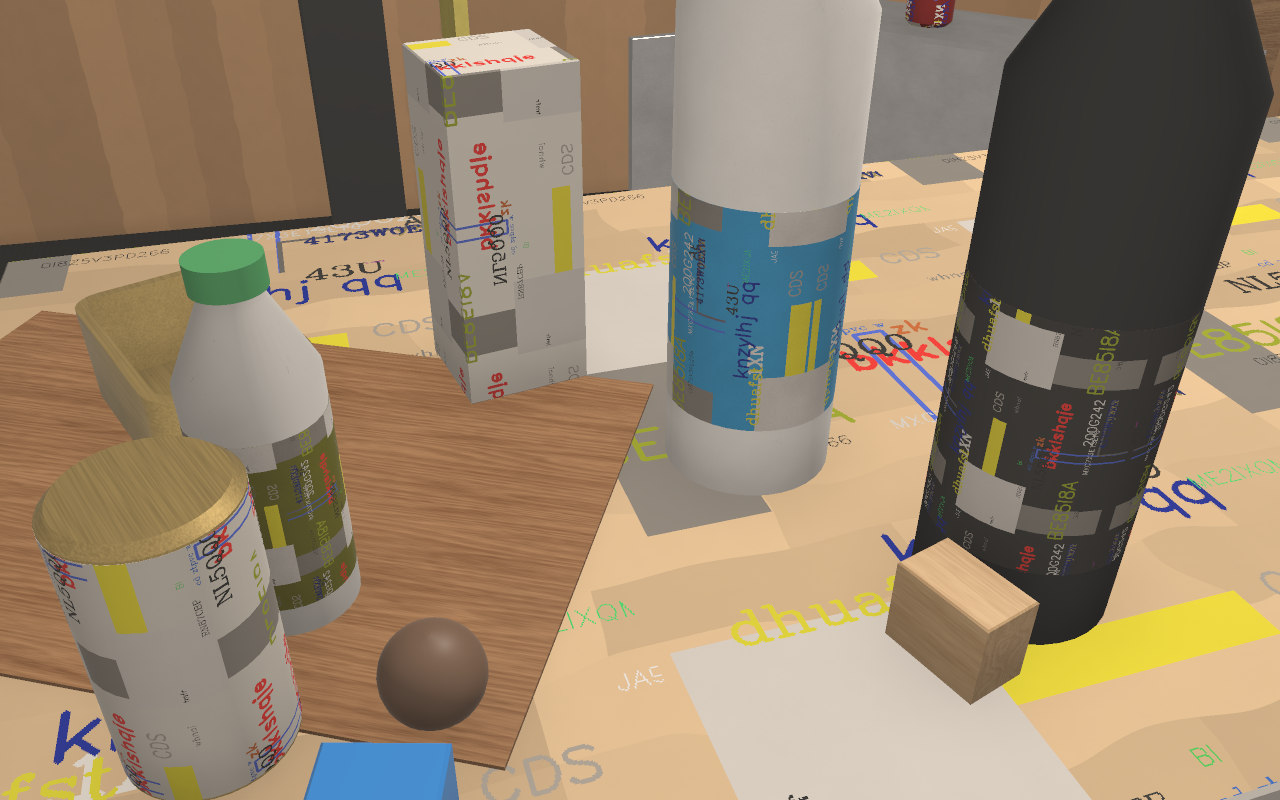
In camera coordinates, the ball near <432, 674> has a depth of 16 inches.
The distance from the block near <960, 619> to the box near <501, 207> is 12 inches.
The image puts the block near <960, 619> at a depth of 17 inches.
